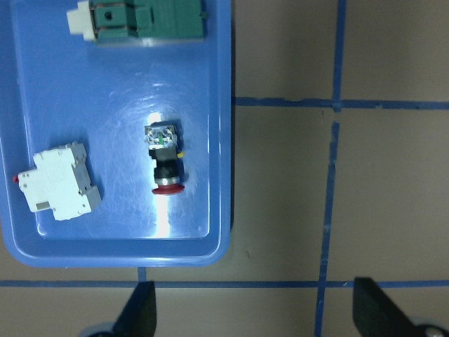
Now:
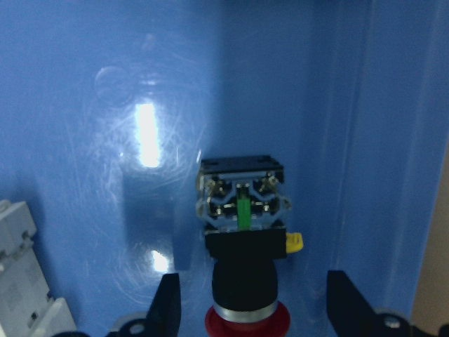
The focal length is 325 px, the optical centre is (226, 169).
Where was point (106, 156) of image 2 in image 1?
[113, 124]
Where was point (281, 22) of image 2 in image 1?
[176, 73]
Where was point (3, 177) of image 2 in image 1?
[75, 134]
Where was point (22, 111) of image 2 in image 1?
[82, 108]
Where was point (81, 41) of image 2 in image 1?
[104, 82]
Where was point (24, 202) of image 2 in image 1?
[82, 143]
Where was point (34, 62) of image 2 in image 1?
[87, 90]
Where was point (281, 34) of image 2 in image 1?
[176, 77]
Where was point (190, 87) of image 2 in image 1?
[144, 98]
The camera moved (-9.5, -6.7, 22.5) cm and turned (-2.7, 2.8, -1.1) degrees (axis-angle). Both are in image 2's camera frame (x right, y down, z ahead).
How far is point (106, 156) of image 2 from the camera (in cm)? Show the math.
Same point in image 1: (113, 124)
Lens distortion: small
Without the rotation = (113, 124) rotated by (2.7, -2.8, 1.1) degrees = (95, 105)
Parallax in y = 105 - 156 = -51 px
Pixels from centre = 105 - 169 = -64 px
Depth = (focal length * move down - pixels from centre * move ahead) / parallax = (325 * (-6.7) - (-64) * 22.5) / (-51) = (-2177.5 - (-1440)) / (-51) = -737.5 / (-51) = 14.5 cm
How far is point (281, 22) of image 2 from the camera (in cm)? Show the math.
Same point in image 1: (176, 73)
Lens distortion: small
Without the rotation = (176, 73) rotated by (2.7, -2.8, 1.1) degrees = (161, 54)
Parallax in x = 161 - 281 = -120 px
Pixels from centre = 161 - 226 = -65 px
Depth = (focal length * move right - pixels from centre * move ahead) / parallax = (325 * (-9.5) - (-65) * 22.5) / (-120) = (-3087.5 - (-1462.5)) / (-120) = -1625 / (-120) = 13.5 cm
